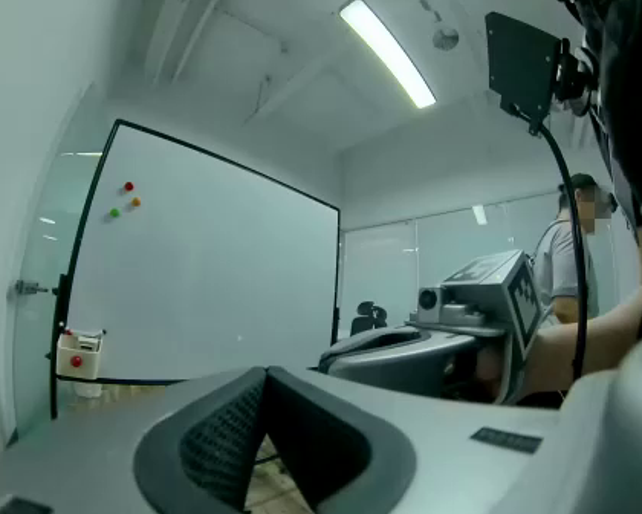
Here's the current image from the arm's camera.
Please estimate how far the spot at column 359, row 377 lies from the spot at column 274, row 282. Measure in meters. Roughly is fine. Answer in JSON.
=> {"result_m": 0.9}
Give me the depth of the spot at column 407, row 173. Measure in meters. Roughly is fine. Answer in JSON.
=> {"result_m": 3.5}
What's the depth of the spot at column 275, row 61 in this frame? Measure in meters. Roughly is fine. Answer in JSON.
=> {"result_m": 2.2}
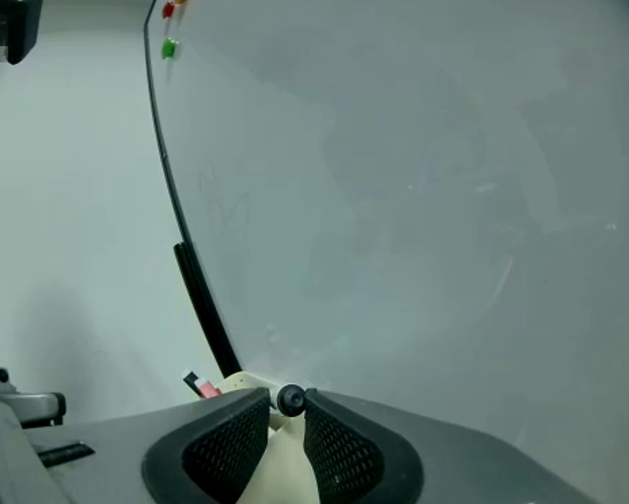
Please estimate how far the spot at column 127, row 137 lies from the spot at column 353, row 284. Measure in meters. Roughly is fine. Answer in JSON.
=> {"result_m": 1.0}
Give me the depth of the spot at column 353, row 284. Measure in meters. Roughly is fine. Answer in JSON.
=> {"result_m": 0.1}
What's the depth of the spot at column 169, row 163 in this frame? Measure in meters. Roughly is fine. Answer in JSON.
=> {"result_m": 0.2}
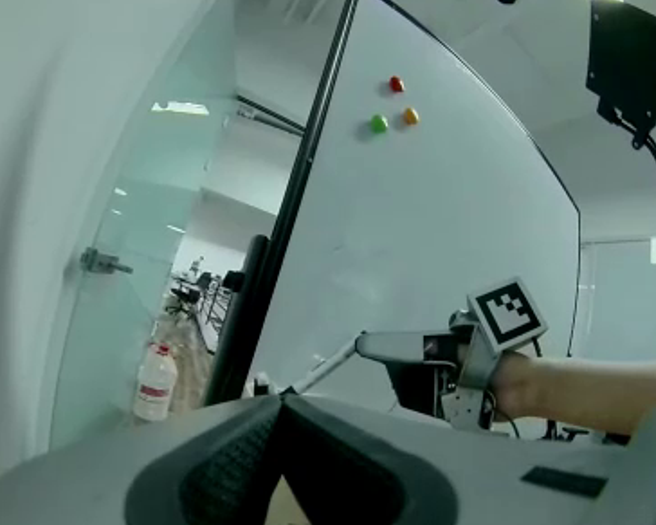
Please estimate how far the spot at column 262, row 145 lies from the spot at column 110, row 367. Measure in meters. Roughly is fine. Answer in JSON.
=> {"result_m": 3.0}
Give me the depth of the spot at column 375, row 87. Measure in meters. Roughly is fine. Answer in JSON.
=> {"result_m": 0.4}
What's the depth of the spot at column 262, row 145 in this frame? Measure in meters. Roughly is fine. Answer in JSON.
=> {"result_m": 3.2}
